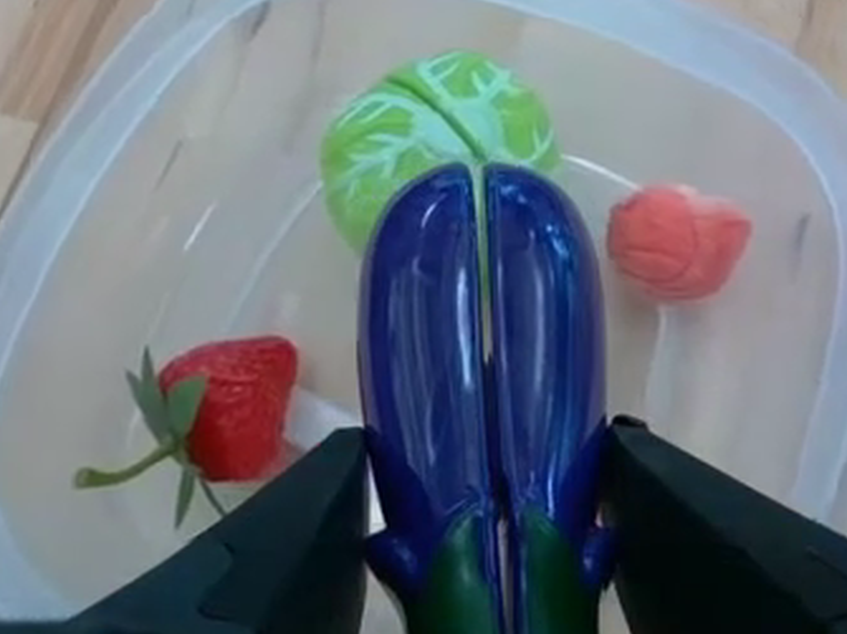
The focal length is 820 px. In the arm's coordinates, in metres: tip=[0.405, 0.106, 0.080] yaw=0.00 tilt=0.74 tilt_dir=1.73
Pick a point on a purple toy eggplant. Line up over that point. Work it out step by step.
Purple toy eggplant: pixel (484, 415)
Going straight down, the gripper lands at: (481, 462)
Offset right in the picture ≈ 0.002 m
Offset up in the picture ≈ 0.001 m
Picture right, in the arm's axes = (cos(yaw), sin(yaw)) = (cos(0.00), sin(0.00)) = (1.000, 0.000)
Picture up, in the arm's axes = (-sin(yaw), cos(yaw)) = (0.000, 1.000)
Move = offset right × picture right + offset up × picture up = 0.002 × (1.000, 0.000) + 0.001 × (0.000, 1.000) = (0.002, 0.001) m
Goal = tip + move = (0.405, 0.106) + (0.002, 0.001) = (0.407, 0.107) m
Distance to move = √(0.002² + 0.001²) = 0.002 m
Lined up to begin with (within 0.02 m)? 0.002 < 0.02, so yes
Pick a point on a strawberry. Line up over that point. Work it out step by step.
Strawberry: pixel (213, 402)
Going straight down, the gripper lands at: (481, 462)
Offset right in the picture ≈ -0.058 m
Offset up in the picture ≈ 0.024 m
Picture right, in the arm's axes = (cos(yaw), sin(yaw)) = (cos(0.00), sin(0.00)) = (1.000, 0.000)
Picture up, in the arm's axes = (-sin(yaw), cos(yaw)) = (0.000, 1.000)
Move = offset right × picture right + offset up × picture up = -0.058 × (1.000, 0.000) + 0.024 × (0.000, 1.000) = (-0.058, 0.024) m
Goal = tip + move = (0.405, 0.106) + (-0.058, 0.024) = (0.347, 0.130) m
Distance to move = √((-0.058)² + 0.024²) = 0.063 m
Lined up to begin with (within 0.02 m)? 0.063 ≥ 0.02, so no
